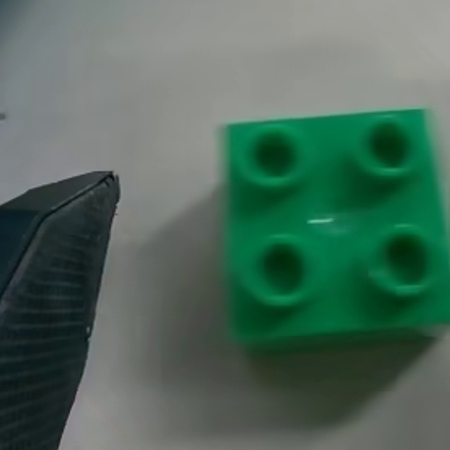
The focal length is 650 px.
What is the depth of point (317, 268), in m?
0.089
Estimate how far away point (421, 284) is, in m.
0.087
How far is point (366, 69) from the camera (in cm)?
12.1
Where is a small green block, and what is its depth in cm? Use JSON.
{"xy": [341, 255], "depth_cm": 9.1}
